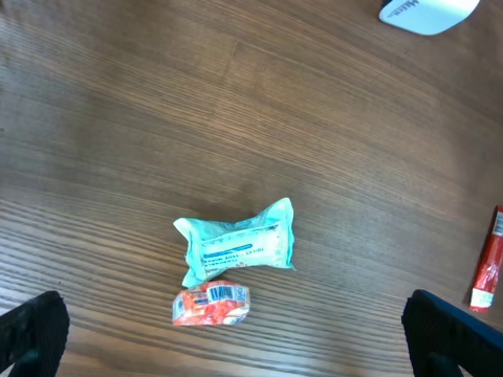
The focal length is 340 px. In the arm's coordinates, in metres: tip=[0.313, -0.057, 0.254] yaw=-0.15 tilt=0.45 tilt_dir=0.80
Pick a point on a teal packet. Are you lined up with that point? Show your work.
Teal packet: pixel (249, 242)
Spot straight below the gripper: (167, 197)
Error right in the image: about 0.076 m
Error up in the image: about -0.041 m
Image right, in the arm's axes = (cos(yaw), sin(yaw)) = (cos(-0.15), sin(-0.15)) = (0.989, -0.149)
Image up, in the arm's axes = (-sin(yaw), cos(yaw)) = (0.149, 0.989)
Move = error right * image right + error up * image up = 0.076 * (0.989, -0.149) + (-0.041) * (0.149, 0.989) = (0.069, -0.052) m
Target = tip + move = (0.313, -0.057) + (0.069, -0.052) = (0.382, -0.109) m
Distance to move = sqrt(0.069^2 + (-0.052)^2) = 0.086 m
Lined up (within 0.02 m)? 0.086 >= 0.02, so no
